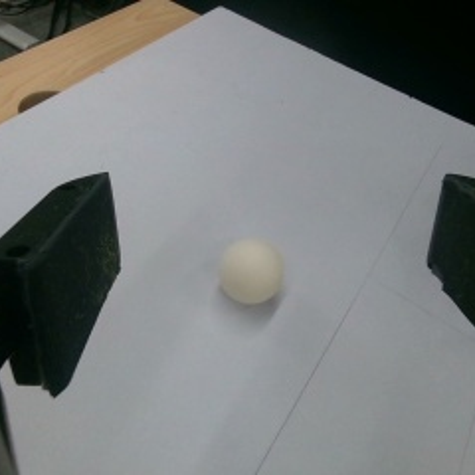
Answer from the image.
- Looking at the white ball, how wide is it?
- ~1.4 inches
